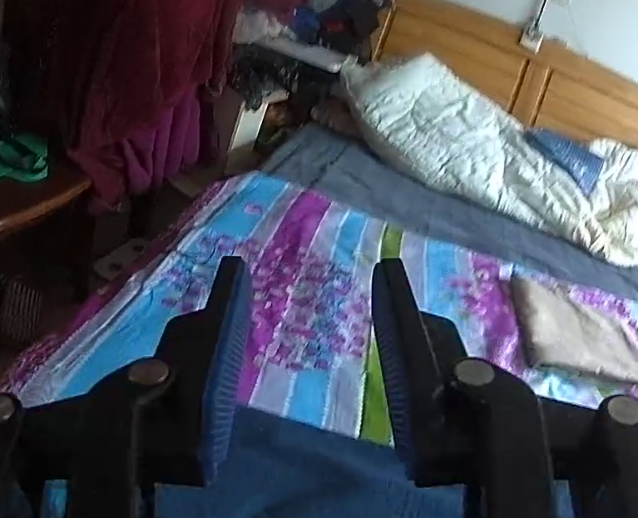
Operator: From this vantage point, how far off is the chair at (9, 206)? [cm] Number only.
Robot: 76.5
Operator: The flowered bedspread at (304, 257) to the chair at (9, 206), how far? [cm] Number only.
Robot: 52.1
Operator: Give me the direct distance from the tan folded garment at (578, 332) to the wooden headboard at (561, 74). [cm] Number only.
Robot: 116.5
Operator: Is the wooden headboard at (561, 74) less than 100 cm from the camera? True or false?
Robot: false
Operator: Judging from the image, how far is pixel (214, 100) from the white quilt at (520, 157)? [cm] Number only.
Robot: 87.5
Operator: Of pixel (332, 72) and pixel (418, 261), which is a longer way from the camera?
Robot: pixel (332, 72)
Operator: In this picture, how far from the camera is the white quilt at (520, 157)? [cm] Number only.
Robot: 137.1
Operator: What's the depth of pixel (73, 101) in this frame? [cm] Number only.
Robot: 85.0
